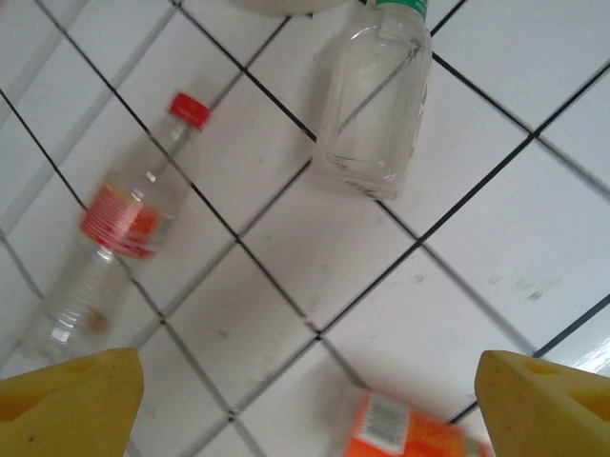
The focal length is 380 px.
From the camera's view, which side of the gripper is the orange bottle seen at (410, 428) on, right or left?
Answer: right
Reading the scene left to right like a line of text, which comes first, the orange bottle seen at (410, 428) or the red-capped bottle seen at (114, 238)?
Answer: the red-capped bottle
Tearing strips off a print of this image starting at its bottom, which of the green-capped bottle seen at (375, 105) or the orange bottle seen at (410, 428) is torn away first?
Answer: the orange bottle
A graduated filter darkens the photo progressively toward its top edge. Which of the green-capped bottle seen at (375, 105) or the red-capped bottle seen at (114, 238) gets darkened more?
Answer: the green-capped bottle
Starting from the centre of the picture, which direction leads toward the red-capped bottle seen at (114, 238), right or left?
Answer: left
